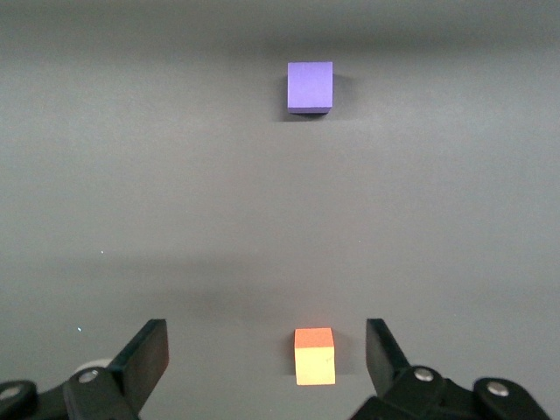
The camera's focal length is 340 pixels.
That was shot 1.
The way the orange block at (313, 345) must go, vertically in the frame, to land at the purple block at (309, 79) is up.
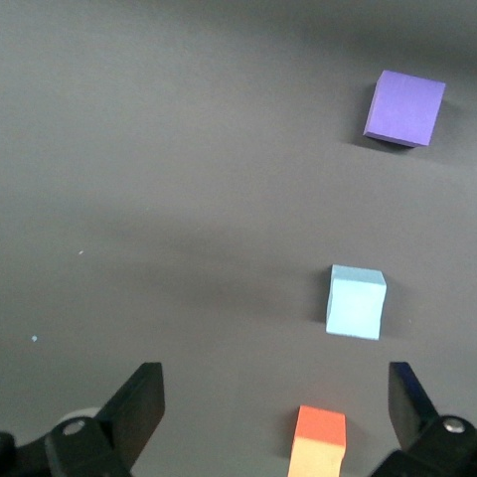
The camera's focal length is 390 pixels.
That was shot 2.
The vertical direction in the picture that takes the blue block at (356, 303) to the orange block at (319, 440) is down.
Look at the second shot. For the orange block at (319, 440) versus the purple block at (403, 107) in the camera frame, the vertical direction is down.
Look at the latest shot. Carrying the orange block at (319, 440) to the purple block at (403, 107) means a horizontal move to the right in the frame.
